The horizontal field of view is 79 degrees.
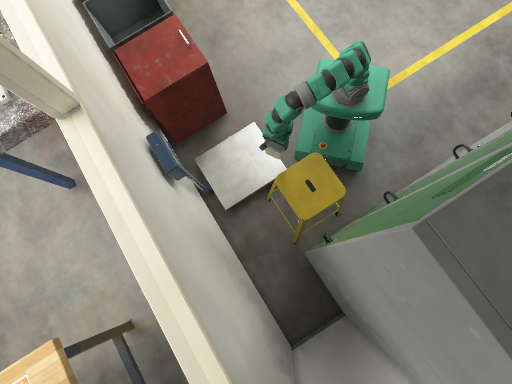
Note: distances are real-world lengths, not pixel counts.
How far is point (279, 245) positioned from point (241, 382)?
134.7 centimetres

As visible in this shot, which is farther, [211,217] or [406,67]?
[406,67]

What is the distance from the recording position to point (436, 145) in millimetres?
2175

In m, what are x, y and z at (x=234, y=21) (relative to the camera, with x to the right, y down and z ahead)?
(-0.176, -1.398, 2.531)

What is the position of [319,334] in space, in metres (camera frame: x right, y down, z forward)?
(0.386, 0.866, 1.876)

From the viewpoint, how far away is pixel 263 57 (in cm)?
243.9

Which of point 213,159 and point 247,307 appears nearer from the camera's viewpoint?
point 247,307

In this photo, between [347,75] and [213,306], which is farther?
[347,75]

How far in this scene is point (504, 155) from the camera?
1.391 feet

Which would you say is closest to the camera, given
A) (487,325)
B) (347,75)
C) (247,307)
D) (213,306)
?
(487,325)

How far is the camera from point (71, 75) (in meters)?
1.006

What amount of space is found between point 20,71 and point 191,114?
4.612 feet

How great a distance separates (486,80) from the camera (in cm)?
224.3

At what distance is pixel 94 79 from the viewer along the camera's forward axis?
1281 millimetres

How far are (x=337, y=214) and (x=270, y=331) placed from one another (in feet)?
2.963

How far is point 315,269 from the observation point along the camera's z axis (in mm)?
2003

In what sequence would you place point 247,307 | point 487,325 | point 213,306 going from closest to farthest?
point 487,325 → point 213,306 → point 247,307

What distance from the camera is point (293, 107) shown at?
1120 mm

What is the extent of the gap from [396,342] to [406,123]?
1.795m

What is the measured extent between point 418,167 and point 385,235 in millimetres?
1980

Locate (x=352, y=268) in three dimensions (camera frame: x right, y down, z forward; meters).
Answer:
(0.251, 0.199, 0.804)

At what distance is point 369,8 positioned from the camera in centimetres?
244.9

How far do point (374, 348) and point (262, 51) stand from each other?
2164mm
